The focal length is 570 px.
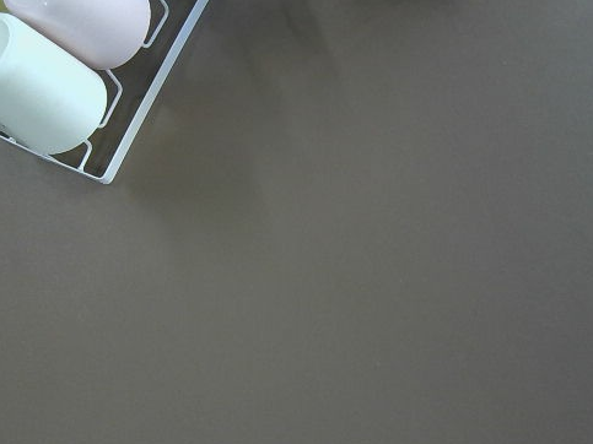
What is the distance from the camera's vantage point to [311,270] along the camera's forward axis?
446 millimetres

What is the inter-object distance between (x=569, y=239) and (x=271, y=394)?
248 mm

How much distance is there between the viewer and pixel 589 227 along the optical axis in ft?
1.387

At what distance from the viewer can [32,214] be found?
0.496 metres

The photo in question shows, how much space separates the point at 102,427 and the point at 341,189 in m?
0.262

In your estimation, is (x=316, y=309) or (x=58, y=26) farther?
(x=316, y=309)

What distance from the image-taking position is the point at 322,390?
0.422 meters

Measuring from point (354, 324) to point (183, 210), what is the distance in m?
0.169

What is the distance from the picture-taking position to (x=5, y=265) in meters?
0.488

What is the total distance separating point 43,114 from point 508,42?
0.365 metres

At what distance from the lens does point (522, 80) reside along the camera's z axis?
46.0cm

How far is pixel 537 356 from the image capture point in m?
0.406

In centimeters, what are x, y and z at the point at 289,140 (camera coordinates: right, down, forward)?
(-0.6, -6.8, 47.8)

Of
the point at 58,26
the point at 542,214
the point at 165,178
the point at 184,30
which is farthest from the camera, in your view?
the point at 184,30

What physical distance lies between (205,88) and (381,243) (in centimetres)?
20.7

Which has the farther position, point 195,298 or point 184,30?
point 184,30

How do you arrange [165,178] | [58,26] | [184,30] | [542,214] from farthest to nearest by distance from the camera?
[184,30] > [165,178] > [542,214] > [58,26]

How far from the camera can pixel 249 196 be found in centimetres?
47.0

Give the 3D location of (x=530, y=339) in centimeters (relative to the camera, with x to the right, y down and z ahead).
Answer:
(16.7, 8.4, 40.9)

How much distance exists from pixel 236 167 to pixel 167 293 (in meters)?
0.118

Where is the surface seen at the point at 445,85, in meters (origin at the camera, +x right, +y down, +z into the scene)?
(0.122, -0.113, 0.469)

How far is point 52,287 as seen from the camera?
0.476 metres

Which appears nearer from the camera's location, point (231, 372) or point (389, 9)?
point (231, 372)
